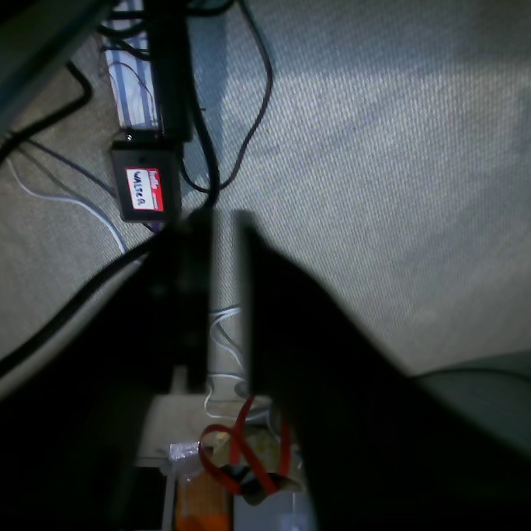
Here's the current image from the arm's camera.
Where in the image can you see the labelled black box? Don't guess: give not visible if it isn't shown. x=144, y=190
